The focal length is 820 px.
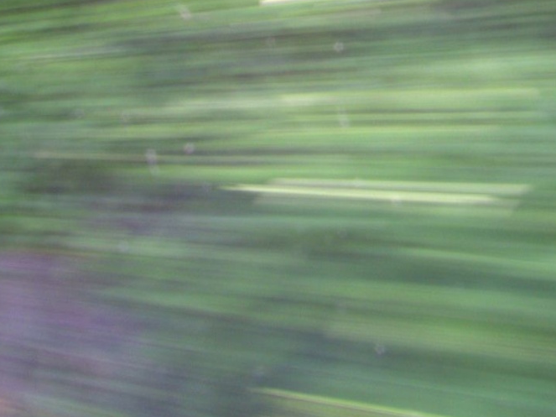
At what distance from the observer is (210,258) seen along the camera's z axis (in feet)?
9.76

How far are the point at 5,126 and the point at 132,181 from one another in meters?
0.58

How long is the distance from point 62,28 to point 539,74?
75.1 inches

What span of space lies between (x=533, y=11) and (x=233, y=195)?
104 centimetres

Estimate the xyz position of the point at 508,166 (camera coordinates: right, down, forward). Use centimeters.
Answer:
(55, -10, 196)

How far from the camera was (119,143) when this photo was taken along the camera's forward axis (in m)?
2.68

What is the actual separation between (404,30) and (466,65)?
0.34m

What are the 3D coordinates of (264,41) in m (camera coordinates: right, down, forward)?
(-0.04, -0.49, 2.50)

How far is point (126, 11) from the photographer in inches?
125

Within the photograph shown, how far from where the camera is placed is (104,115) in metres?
2.93

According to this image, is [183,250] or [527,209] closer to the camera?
[527,209]

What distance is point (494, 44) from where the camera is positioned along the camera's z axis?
2.38 meters

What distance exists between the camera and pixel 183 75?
9.31 feet

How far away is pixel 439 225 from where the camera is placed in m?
1.86

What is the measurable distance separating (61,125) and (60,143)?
0.28 feet

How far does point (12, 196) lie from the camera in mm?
3509

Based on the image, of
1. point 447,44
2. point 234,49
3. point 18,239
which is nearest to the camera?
point 447,44

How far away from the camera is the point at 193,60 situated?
288cm

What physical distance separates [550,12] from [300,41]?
29.6 inches

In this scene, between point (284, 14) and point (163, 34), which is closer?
point (284, 14)

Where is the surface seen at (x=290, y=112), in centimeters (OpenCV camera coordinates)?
(4, -28, 246)

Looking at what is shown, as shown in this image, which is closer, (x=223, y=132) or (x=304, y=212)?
(x=304, y=212)

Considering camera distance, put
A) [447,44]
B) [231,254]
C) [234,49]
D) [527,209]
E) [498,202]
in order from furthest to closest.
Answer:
1. [231,254]
2. [234,49]
3. [447,44]
4. [527,209]
5. [498,202]
